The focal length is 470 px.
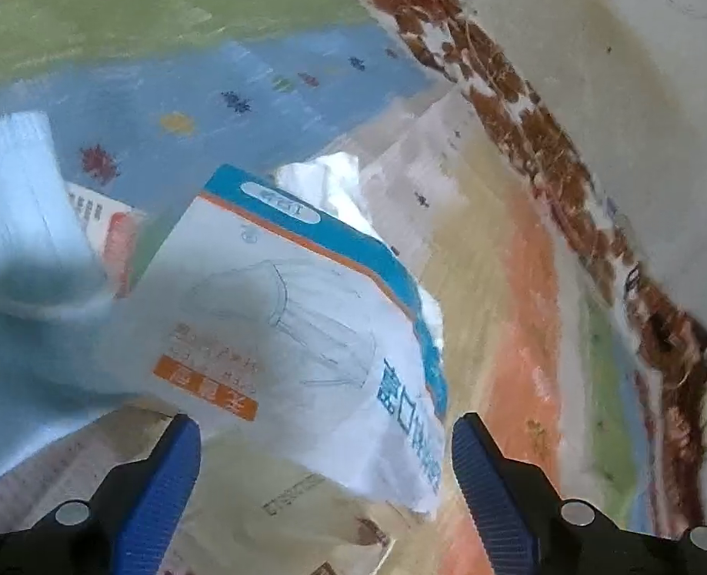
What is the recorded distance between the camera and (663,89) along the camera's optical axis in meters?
0.799

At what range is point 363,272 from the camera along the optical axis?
0.160 meters

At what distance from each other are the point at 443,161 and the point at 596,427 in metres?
0.335

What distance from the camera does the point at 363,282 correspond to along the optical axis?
15.8 centimetres

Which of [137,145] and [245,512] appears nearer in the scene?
[245,512]

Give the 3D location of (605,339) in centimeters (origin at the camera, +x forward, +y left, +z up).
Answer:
(64.8, -38.5, -7.5)

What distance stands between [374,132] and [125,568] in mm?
379

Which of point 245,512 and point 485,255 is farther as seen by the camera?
point 485,255

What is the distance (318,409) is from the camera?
0.120 metres

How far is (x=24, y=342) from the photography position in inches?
3.72

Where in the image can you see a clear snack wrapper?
(301, 534)

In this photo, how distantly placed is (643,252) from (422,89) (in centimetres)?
73.5

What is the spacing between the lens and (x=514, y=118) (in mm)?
825

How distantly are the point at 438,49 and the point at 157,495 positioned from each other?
84.1cm

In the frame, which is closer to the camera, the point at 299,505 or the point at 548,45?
the point at 299,505

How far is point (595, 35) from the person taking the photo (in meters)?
0.809

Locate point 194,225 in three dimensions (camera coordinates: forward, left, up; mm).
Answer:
(136, 48, 19)

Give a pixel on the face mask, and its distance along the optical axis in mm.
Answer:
(1, 295), 94 mm

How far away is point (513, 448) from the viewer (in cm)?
30.5
